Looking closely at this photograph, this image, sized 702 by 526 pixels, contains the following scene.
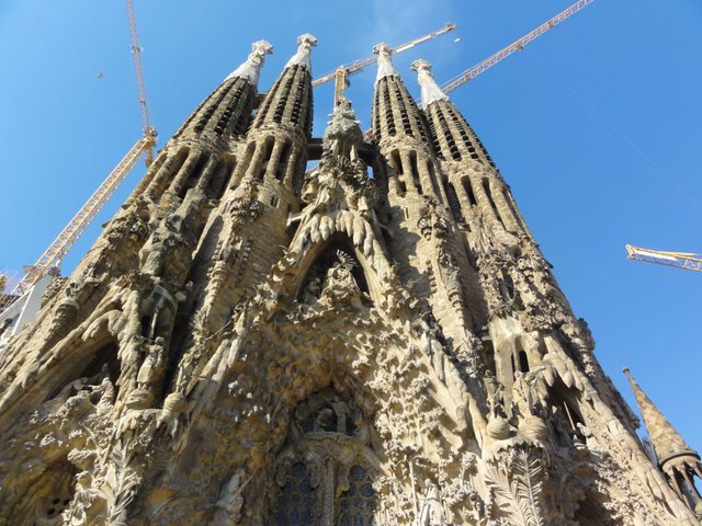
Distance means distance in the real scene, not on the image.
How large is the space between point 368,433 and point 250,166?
975 cm

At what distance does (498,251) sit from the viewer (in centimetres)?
1332

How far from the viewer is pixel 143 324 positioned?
30.3 feet

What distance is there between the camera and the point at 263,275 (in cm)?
1229

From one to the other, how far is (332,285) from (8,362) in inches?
218

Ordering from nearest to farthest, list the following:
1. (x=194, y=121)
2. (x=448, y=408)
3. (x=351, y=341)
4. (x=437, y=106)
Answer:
(x=448, y=408), (x=351, y=341), (x=194, y=121), (x=437, y=106)

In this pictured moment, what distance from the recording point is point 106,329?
892 centimetres

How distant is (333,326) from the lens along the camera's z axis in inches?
394

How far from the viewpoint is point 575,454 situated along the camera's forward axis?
326 inches

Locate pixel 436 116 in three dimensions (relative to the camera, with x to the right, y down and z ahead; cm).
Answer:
(367, -632, 2420)

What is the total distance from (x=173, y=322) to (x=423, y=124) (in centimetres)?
1624

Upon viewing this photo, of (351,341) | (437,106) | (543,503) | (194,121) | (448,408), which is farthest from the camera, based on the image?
(437,106)

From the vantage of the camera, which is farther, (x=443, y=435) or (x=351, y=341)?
(x=351, y=341)

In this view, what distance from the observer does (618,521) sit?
781cm

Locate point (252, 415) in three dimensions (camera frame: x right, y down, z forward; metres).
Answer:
(-1.46, 2.28, 8.34)

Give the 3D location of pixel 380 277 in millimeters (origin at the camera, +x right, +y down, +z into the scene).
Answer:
(551, 280, 10625)

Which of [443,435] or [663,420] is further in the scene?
[663,420]

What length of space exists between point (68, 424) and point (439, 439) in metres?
5.20

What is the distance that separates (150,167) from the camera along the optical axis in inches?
631

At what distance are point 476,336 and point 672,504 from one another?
14.2ft

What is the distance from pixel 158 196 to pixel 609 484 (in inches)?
469

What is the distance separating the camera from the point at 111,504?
6270 mm

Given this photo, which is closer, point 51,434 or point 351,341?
point 51,434
